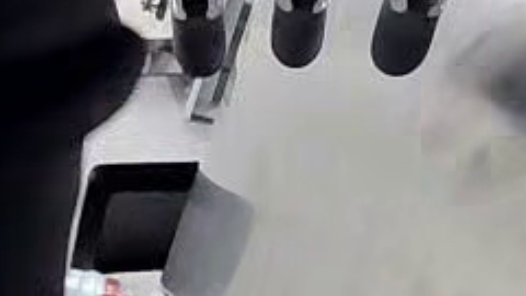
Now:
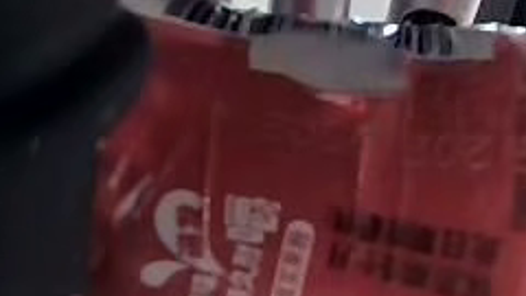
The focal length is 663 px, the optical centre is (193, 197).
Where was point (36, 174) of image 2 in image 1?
on the gripper
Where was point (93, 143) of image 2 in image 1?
on the gripper
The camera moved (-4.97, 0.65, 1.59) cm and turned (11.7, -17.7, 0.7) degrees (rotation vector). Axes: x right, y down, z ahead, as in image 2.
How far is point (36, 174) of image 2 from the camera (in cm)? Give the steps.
In image 1: it moves with the camera, so can't triangulate
Estimated depth ≈ 6.2 cm
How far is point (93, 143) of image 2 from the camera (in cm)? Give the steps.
In image 1: it moves with the camera, so can't triangulate
Estimated depth ≈ 6.6 cm
